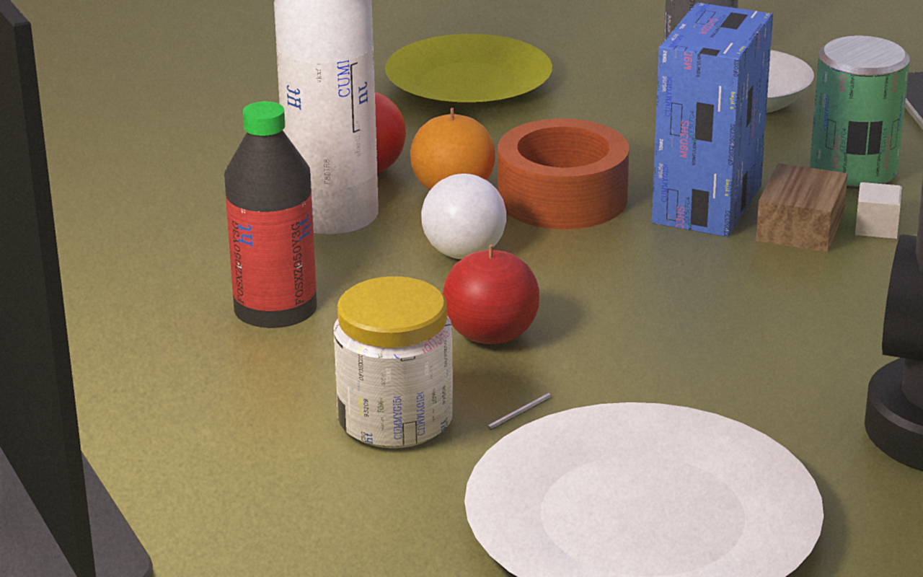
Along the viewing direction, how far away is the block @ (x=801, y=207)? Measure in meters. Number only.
1.68
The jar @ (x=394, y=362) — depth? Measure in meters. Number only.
1.41
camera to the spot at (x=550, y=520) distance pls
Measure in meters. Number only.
1.37
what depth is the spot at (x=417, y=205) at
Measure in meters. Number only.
1.76
